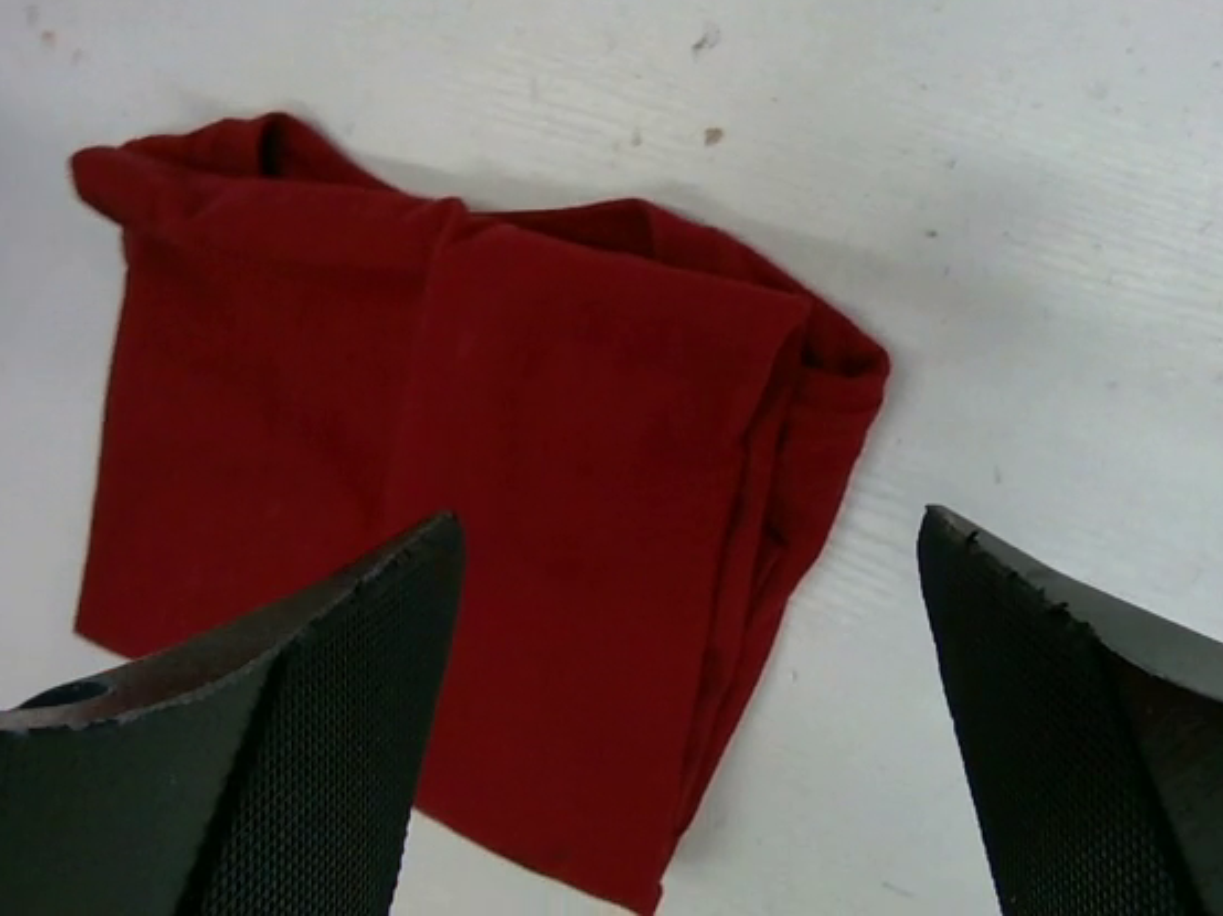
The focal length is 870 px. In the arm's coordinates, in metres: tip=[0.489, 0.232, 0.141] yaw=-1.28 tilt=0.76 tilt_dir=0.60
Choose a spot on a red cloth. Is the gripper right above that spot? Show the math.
Red cloth: pixel (352, 358)
Going straight down, the gripper lands at: (799, 408)
Offset right in the picture ≈ -0.145 m
Offset up in the picture ≈ 0.011 m
Picture right, in the arm's axes = (cos(yaw), sin(yaw)) = (cos(-1.28), sin(-1.28)) = (0.287, -0.958)
Picture up, in the arm's axes = (-sin(yaw), cos(yaw)) = (0.958, 0.287)
Move = offset right * picture right + offset up * picture up = -0.145 * (0.287, -0.958) + 0.011 * (0.958, 0.287) = (-0.031, 0.142) m
Goal = tip + move = (0.489, 0.232) + (-0.031, 0.142) = (0.458, 0.374) m
Distance to move = sqrt((-0.031)^2 + 0.142^2) = 0.145 m
Lined up (within 0.02 m)? 0.145 >= 0.02, so no
